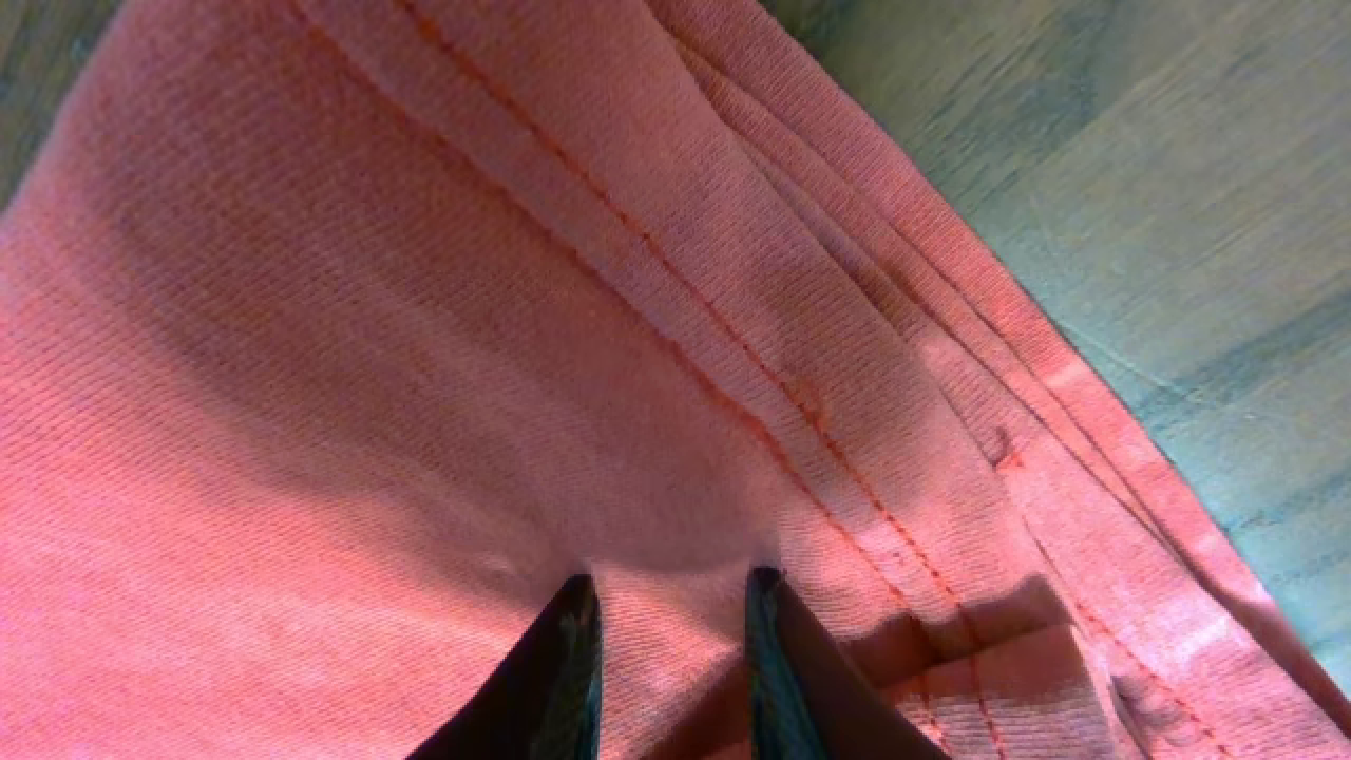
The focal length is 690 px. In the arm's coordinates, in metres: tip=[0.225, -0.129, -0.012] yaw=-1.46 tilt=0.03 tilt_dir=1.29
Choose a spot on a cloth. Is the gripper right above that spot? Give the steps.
Cloth: pixel (674, 632)
Where the gripper would land: (667, 628)
Offset right in the image ≈ 0.000 m
Offset up in the image ≈ 0.001 m
Image right, in the arm's axes = (cos(yaw), sin(yaw)) = (cos(-1.46), sin(-1.46)) = (0.111, -0.994)
Image up, in the arm's axes = (-sin(yaw), cos(yaw)) = (0.994, 0.111)
Move = offset right × image right + offset up × image up = 0.000 × (0.111, -0.994) + 0.001 × (0.994, 0.111) = (0.001, 0.000) m
New position = tip + move = (0.225, -0.129) + (0.001, 0.000) = (0.226, -0.129) m
Length of the move = √(0.001² + 0.000²) = 0.001 m
Lined up (within 0.02 m)? 0.001 < 0.02, so yes
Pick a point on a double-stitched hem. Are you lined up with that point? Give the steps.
Double-stitched hem: pixel (847, 457)
Where the gripper would land: (667, 628)
Offset right in the image ≈ 0.021 m
Offset up in the image ≈ 0.031 m
Image right, in the arm's axes = (cos(yaw), sin(yaw)) = (cos(-1.46), sin(-1.46)) = (0.111, -0.994)
Image up, in the arm's axes = (-sin(yaw), cos(yaw)) = (0.994, 0.111)
Move = offset right × image right + offset up × image up = 0.021 × (0.111, -0.994) + 0.031 × (0.994, 0.111) = (0.033, -0.017) m
New position = tip + move = (0.225, -0.129) + (0.033, -0.017) = (0.258, -0.146) m
Length of the move = √(0.033² + (-0.017)²) = 0.037 m
Lined up (within 0.02 m)? 0.037 ≥ 0.02, so no
